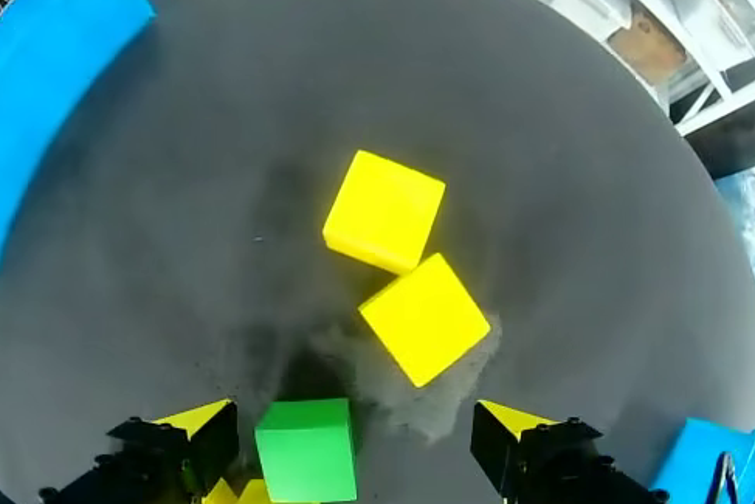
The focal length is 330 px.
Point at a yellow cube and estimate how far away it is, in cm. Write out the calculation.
Position in the image: (385, 205)
Edges: (337, 196), (430, 230)
Size in pixels = √((430 - 337)² + (230 - 196)²) = 99 px
True size ≈ 2.8 cm
Depth = focal length · true size / size in pixels = 330 · 2.8 / 99 = 9.3 cm
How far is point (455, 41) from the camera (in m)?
0.123
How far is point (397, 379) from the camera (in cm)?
11.8
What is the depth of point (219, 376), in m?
0.115
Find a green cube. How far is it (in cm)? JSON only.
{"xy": [303, 434], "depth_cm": 8.6}
